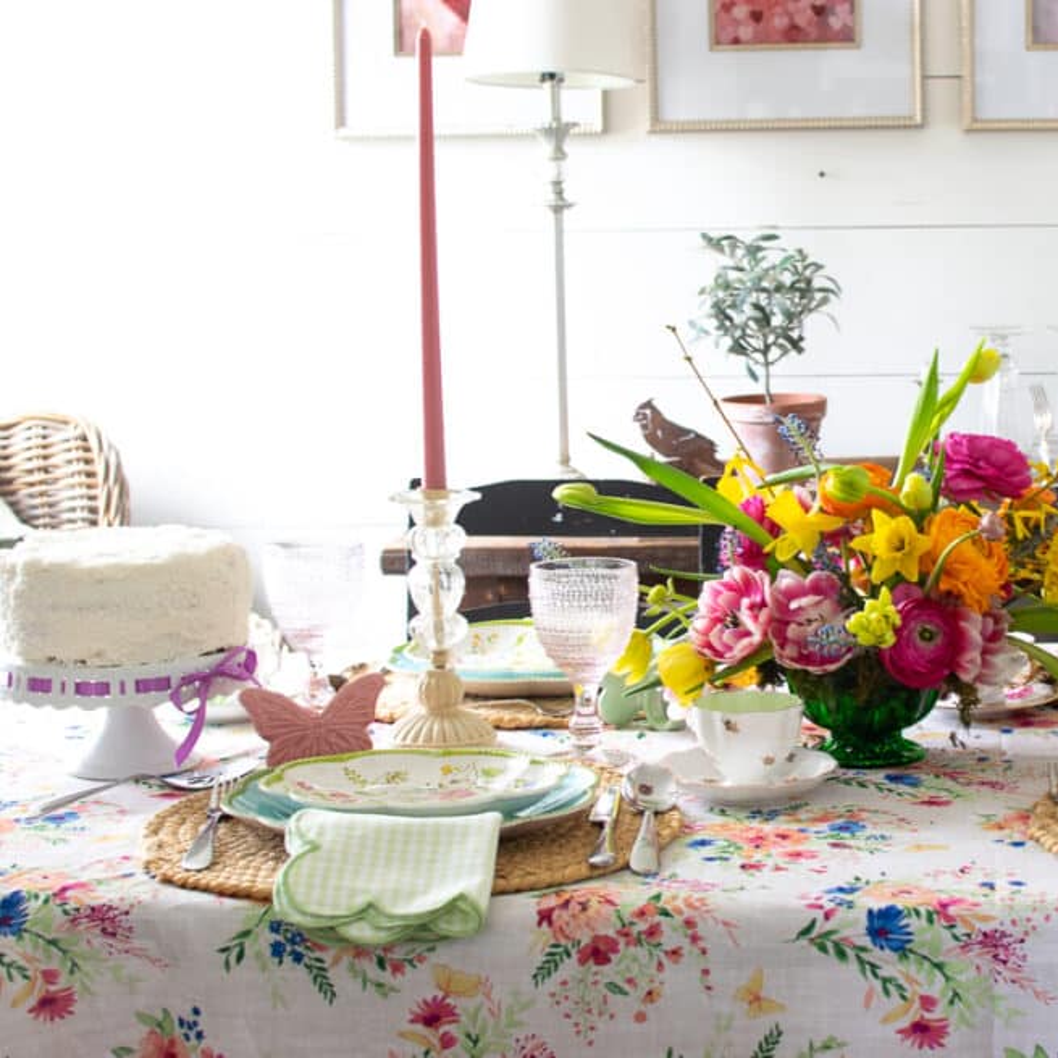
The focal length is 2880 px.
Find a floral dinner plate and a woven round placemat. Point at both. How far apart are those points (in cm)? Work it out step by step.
Floral dinner plate: at (514, 821), depth ~ 190.8 cm
Woven round placemat: at (268, 848), depth ~ 191.2 cm
Difference across the image ~ 16.5 cm
Depth difference = 191.2 - 190.8 = 0.4 cm
Straight-line distance = sqrt(difference across the image**2 + depth difference**2) = sqrt(16.5**2 + 0.4**2) = 16.5 cm
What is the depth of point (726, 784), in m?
2.012
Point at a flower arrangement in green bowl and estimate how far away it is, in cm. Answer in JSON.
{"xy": [889, 574], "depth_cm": 202.1}
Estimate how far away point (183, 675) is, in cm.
211.5
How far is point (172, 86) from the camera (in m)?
3.959
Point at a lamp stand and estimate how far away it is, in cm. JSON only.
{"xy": [556, 228], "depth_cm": 381.5}
